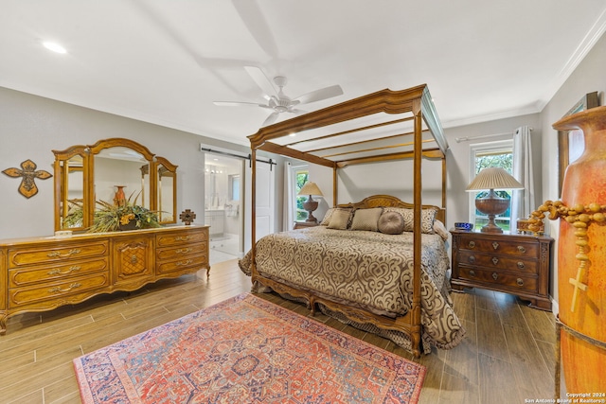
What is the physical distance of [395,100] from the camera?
175 centimetres

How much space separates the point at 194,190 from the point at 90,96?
1809mm

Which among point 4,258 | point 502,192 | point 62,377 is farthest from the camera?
point 502,192

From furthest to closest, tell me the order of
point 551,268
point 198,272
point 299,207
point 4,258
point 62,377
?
1. point 299,207
2. point 198,272
3. point 551,268
4. point 4,258
5. point 62,377

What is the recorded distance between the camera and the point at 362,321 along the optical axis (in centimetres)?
200

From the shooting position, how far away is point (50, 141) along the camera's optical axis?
2721 millimetres

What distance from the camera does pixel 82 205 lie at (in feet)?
9.69

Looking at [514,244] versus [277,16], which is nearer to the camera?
[277,16]

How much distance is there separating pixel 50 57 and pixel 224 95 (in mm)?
1489

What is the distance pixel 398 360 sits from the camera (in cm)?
169

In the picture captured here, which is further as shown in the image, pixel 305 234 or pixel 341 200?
pixel 341 200

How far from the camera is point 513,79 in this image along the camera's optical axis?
92.5 inches

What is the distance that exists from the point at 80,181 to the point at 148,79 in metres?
1.68

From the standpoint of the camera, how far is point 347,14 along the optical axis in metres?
1.56

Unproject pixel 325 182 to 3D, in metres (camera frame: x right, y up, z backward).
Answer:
(0.47, 0.42, -4.82)

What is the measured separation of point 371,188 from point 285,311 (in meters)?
2.68

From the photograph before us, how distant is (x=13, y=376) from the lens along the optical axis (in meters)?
1.57

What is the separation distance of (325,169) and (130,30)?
11.8 ft

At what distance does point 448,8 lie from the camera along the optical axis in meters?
1.50

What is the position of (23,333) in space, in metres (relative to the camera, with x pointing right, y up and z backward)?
(-2.54, -1.20, -2.08)

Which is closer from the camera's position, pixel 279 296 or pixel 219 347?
pixel 219 347

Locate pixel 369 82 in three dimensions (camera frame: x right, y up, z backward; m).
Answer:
(0.71, 1.27, -2.44)

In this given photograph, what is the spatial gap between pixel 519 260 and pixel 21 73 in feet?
18.4
